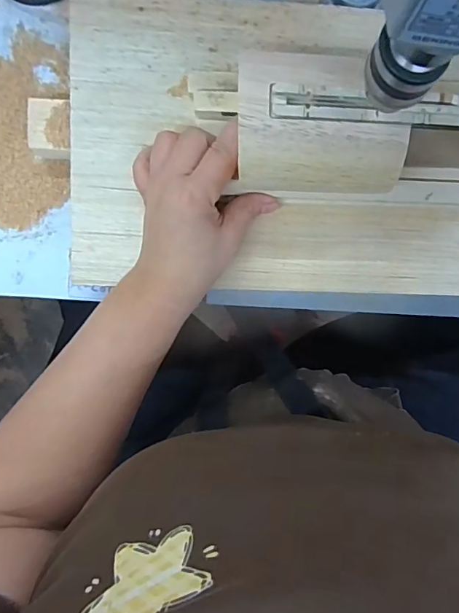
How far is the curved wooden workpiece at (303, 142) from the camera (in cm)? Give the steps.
Opposite edges: (238, 125), (410, 125)
Actual size ≈ 10.2 cm
Size in the image = 410 - 238 = 172 px
Focal length ≈ 440 px
Distance = focal length * actual size / size in the image = 440 * 10.2 / 172 = 26.1 cm
